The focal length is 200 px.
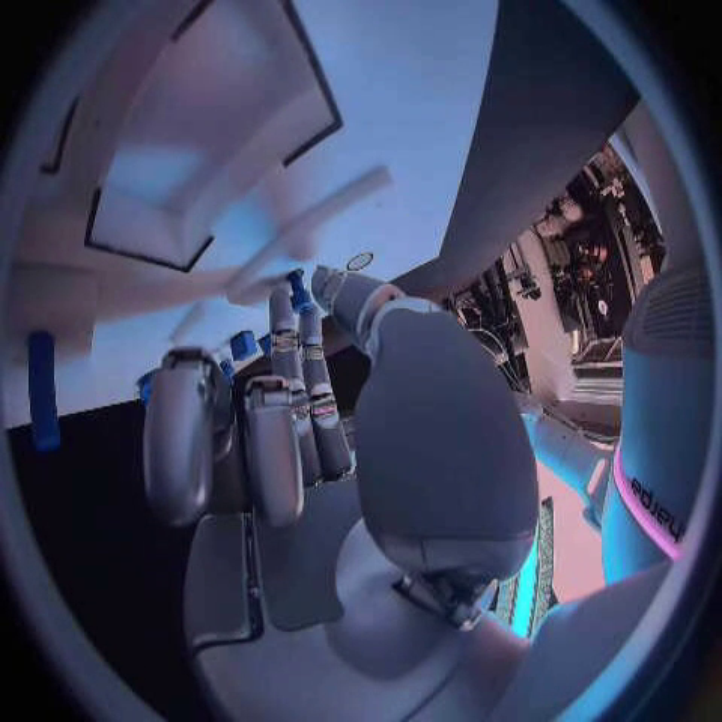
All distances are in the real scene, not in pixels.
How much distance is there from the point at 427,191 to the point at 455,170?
0.020 meters

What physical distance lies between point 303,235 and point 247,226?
0.029 meters

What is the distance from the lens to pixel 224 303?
0.118 m

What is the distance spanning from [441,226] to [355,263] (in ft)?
0.272

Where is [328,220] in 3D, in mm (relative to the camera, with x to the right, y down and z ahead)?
(-14, -57, 94)

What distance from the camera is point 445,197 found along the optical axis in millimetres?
116

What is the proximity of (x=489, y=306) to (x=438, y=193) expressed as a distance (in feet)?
1.856

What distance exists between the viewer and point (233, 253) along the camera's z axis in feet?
0.284

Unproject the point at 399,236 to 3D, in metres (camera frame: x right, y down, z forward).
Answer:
(0.034, -0.076, 0.144)

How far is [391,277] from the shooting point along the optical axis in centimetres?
22.1

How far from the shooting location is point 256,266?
103mm

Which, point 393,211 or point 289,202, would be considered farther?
point 393,211

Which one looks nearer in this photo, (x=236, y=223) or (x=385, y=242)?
(x=236, y=223)

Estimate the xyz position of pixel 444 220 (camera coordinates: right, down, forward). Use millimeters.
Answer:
(75, -94, 146)

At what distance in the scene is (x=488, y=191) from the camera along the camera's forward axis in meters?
0.123

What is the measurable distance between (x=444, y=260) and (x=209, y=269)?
10.47 inches

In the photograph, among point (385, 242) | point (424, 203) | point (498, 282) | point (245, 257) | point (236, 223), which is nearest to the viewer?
point (236, 223)

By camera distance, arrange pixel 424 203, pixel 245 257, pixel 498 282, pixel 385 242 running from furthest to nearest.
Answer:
pixel 498 282 > pixel 385 242 > pixel 424 203 > pixel 245 257

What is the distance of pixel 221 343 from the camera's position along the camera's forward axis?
6.47 inches

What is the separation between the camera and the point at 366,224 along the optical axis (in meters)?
0.113

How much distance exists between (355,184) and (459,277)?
381mm

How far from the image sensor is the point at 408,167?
3.22 inches

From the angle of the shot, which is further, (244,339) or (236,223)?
(244,339)
